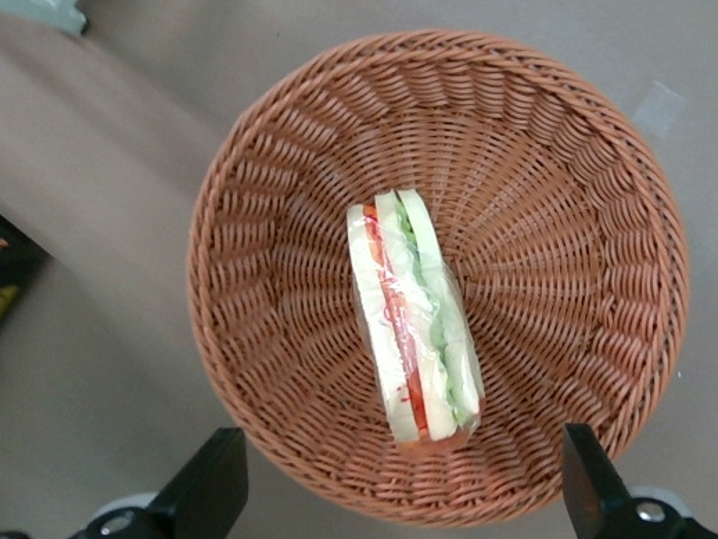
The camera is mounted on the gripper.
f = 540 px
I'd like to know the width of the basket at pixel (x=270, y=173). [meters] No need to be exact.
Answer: 0.29 m
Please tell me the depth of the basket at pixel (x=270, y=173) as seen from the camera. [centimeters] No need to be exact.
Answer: 33 cm
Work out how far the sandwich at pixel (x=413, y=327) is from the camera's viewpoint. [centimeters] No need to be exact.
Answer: 27 cm
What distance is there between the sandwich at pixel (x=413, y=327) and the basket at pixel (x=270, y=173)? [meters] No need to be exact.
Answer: 0.14 m
